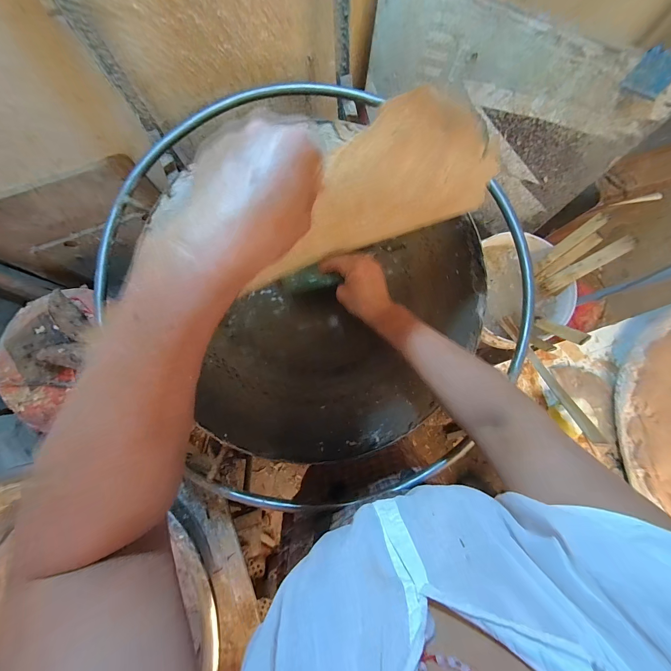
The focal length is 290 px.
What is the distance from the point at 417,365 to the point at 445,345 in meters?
0.046

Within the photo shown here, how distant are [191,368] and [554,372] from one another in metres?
0.804

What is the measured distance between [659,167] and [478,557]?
1.359 meters

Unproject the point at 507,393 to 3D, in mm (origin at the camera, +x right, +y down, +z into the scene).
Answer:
(201, 68, 337)

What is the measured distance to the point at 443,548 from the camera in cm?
25.6

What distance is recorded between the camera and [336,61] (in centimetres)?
61.5

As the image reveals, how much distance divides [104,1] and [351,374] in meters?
0.748

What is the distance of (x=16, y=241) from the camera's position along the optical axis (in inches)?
31.96

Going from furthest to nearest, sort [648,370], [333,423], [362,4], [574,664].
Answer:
[648,370] > [362,4] > [333,423] > [574,664]

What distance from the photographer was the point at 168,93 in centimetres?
62.7

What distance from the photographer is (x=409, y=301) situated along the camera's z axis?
1.712 ft

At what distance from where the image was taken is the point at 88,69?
0.581 meters

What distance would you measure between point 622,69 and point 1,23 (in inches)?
40.84

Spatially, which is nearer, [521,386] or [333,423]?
[333,423]

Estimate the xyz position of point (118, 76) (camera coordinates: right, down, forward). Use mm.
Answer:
(-391, -467, 520)

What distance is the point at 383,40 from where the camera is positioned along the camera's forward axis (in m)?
0.629

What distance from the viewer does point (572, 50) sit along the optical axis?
0.526 m

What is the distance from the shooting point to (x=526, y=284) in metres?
0.560

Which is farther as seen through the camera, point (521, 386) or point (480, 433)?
point (521, 386)

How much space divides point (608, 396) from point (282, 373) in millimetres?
738

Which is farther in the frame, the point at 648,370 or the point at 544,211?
the point at 544,211

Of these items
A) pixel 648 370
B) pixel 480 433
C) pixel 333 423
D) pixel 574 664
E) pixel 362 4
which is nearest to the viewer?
pixel 574 664

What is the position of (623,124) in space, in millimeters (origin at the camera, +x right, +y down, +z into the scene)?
(581, -425, 581)
